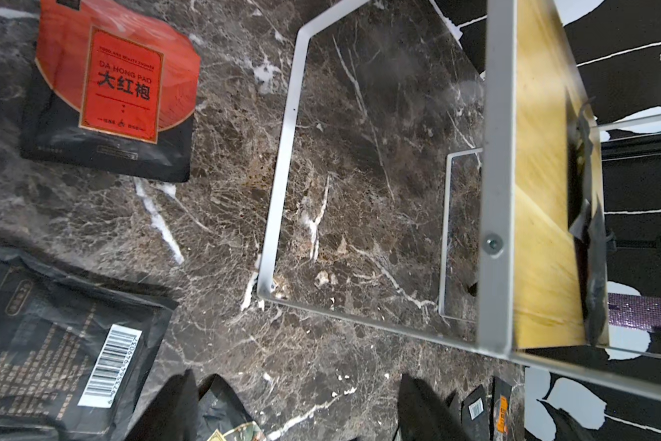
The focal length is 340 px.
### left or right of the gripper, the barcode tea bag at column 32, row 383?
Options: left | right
left

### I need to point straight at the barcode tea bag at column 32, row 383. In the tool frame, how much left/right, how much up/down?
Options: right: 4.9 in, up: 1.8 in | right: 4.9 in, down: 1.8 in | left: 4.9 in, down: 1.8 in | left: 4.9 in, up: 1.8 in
left: 4.9 in, down: 1.8 in

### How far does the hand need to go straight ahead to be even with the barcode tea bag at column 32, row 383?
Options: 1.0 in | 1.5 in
1.5 in

